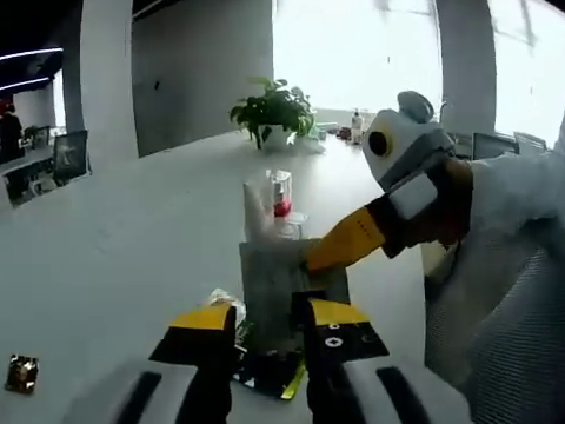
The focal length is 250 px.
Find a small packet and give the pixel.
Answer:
[21,372]

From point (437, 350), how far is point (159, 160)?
1.132 m

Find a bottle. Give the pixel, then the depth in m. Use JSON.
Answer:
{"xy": [281, 192], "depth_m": 0.306}

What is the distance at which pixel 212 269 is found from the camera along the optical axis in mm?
384

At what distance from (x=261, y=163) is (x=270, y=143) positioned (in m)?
0.180

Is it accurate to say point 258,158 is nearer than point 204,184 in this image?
No

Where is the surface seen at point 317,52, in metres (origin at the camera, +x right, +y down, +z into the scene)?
(0.381, -1.588, 2.121)

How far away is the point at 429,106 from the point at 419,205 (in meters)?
0.115

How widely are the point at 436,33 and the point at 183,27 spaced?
299.4 centimetres

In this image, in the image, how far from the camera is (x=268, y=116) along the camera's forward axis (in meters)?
1.018

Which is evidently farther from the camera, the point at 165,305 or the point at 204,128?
the point at 204,128

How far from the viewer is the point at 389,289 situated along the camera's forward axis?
34.2cm

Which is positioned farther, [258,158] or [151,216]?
[258,158]

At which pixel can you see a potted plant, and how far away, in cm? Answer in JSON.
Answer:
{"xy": [273, 113], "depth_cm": 101.2}

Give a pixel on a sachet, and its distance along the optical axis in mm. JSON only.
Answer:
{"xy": [276, 371], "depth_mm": 228}

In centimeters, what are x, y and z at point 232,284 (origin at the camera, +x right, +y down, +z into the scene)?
(-7.3, 10.8, 35.4)

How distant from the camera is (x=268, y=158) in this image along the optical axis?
3.281 ft

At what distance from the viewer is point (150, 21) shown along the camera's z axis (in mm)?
2445

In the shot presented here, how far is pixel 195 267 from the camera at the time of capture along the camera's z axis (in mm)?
382

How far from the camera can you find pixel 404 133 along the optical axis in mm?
182

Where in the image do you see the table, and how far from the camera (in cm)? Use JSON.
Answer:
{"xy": [105, 259], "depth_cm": 37.1}

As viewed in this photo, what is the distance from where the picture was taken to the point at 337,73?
84.87 inches
